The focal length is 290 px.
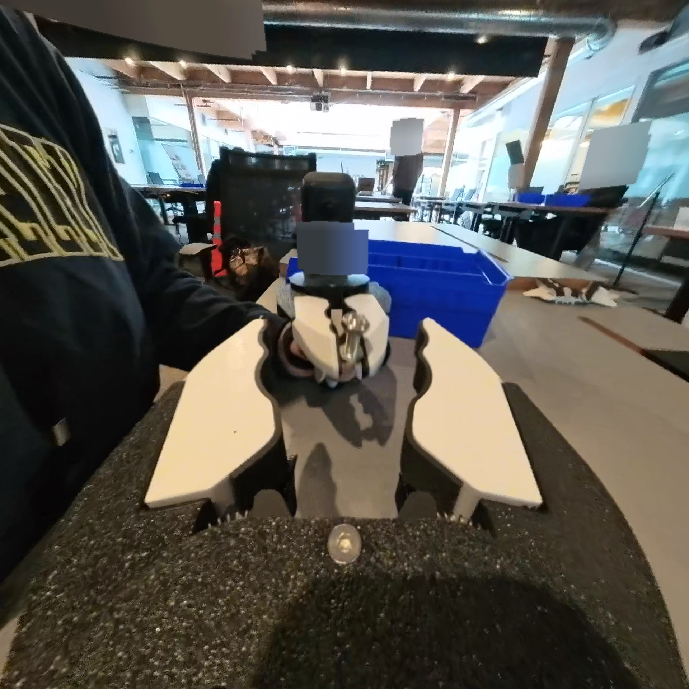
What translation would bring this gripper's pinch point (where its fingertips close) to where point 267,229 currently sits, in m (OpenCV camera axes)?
(-0.383, -0.557, 1.288)

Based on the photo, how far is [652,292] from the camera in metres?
3.144

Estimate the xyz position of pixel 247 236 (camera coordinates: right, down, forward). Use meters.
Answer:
(-0.473, -0.527, 1.408)

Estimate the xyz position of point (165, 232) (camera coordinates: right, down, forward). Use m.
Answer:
(-0.207, -0.130, 0.334)

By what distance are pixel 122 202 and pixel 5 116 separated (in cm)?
9.0

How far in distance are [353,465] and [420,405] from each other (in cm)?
16.1

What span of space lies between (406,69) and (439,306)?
543.1 cm

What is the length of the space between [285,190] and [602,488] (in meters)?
1.601

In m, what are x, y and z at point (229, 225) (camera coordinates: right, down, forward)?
(-0.551, -0.572, 1.385)

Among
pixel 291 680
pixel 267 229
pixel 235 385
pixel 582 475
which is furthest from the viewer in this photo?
pixel 267 229

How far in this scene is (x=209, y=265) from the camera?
4.273 feet

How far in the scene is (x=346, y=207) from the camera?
0.241 metres

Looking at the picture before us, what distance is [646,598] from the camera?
0.045m

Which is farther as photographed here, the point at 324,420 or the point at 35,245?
the point at 324,420

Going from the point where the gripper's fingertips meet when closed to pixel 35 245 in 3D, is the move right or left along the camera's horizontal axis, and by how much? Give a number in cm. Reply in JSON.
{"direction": "left", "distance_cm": 18.1}

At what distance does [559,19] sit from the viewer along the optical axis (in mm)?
3400

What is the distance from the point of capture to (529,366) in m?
0.364

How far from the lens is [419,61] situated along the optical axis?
13.293 feet

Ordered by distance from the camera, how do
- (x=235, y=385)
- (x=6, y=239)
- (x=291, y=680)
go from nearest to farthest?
(x=291, y=680)
(x=235, y=385)
(x=6, y=239)

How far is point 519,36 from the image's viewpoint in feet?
12.625

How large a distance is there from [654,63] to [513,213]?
10.743 ft

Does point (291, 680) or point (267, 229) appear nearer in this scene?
point (291, 680)

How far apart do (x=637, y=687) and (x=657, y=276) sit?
5.651 m

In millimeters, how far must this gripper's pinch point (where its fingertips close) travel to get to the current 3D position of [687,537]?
261

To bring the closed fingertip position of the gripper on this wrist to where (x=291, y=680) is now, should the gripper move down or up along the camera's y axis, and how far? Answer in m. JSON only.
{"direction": "down", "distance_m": 0.052}

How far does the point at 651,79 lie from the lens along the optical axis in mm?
3915

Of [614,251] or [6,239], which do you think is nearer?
[6,239]
